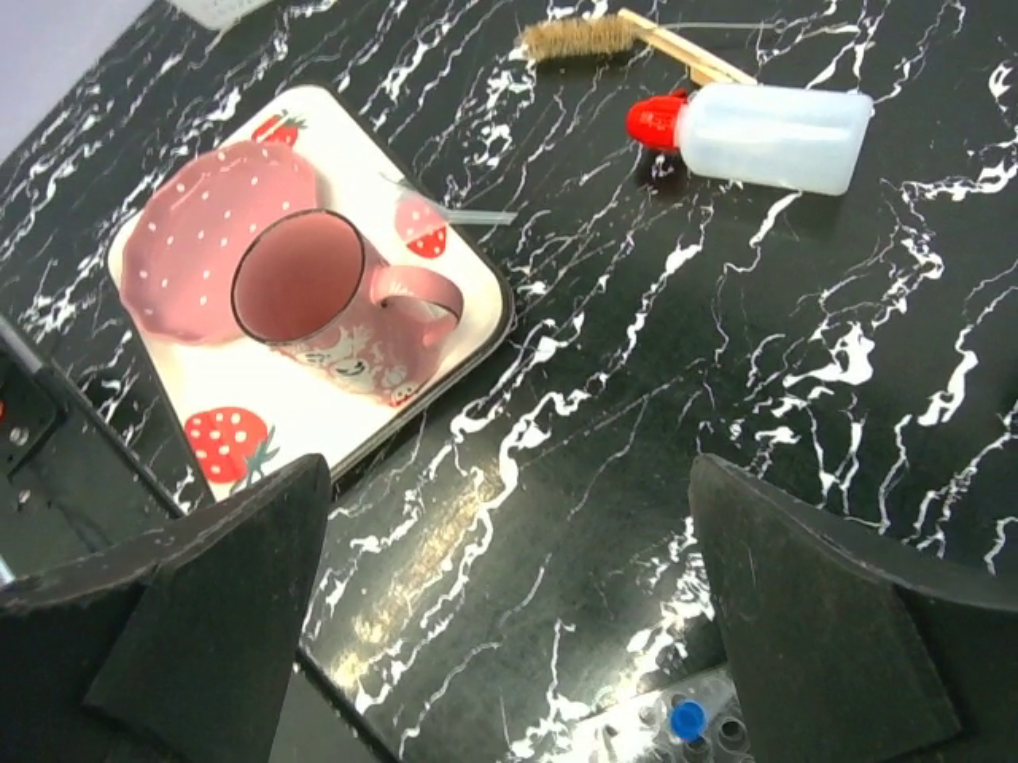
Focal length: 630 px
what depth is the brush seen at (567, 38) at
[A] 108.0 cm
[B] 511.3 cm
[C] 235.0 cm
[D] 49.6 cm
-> [D]
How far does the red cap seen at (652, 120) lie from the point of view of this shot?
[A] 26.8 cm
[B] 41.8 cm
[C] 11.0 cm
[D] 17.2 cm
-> [B]
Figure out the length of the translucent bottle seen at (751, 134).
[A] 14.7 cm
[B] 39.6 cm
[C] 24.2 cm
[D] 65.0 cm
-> [A]
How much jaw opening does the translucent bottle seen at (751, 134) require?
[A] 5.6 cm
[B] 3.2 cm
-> [A]
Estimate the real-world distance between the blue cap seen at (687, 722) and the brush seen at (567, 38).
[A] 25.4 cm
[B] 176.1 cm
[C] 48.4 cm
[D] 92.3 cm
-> [C]
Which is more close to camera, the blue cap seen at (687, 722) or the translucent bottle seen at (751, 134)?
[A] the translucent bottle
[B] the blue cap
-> [B]
